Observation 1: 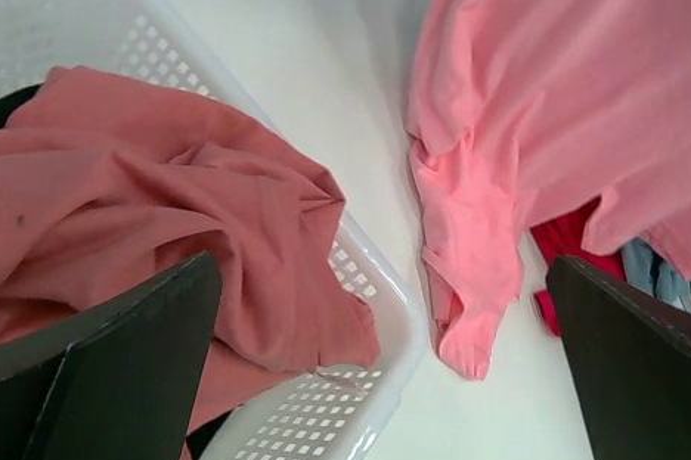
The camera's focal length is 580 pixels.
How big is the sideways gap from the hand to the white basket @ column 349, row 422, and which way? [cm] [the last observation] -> 2.4 left
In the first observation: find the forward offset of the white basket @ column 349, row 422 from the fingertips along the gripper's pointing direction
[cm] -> 3.1
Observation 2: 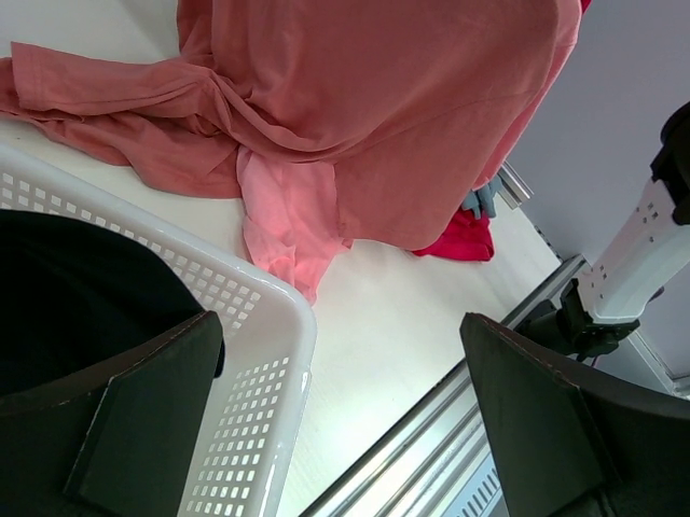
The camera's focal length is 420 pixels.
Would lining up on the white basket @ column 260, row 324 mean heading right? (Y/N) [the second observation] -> N.
